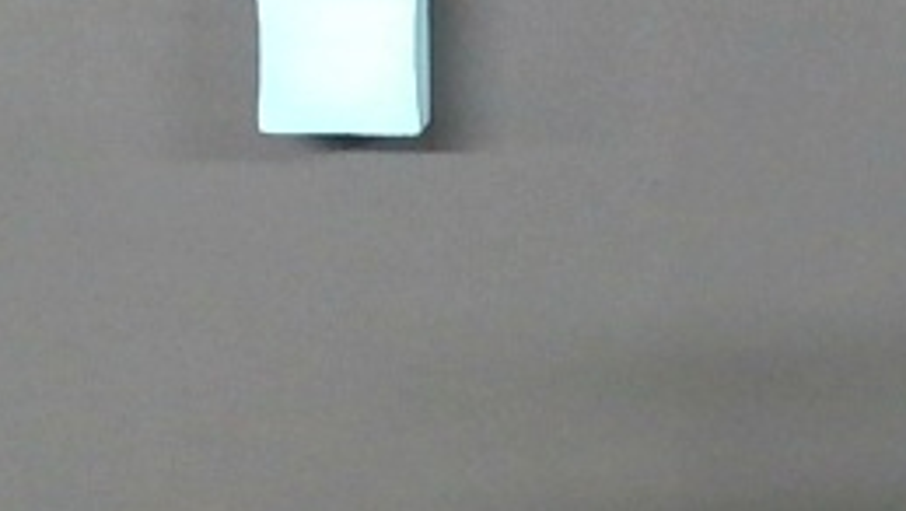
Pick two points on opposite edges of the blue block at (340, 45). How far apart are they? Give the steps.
Real size ≈ 5.9 cm
Edge pixels: (260, 45), (428, 45)
Size in pixels = 428 - 260 = 168 px
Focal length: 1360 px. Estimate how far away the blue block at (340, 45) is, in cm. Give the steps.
Depth = focal length · real size / size in pixels = 1360 · 5.9 / 168 = 47.8 cm
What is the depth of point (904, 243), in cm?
55.1
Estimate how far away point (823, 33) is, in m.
0.53
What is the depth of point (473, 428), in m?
0.57
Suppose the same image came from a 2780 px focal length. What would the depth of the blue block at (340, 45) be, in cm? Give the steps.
Depth = focal length · real size / size in pixels = 2780 · 5.9 / 168 = 97.6 cm
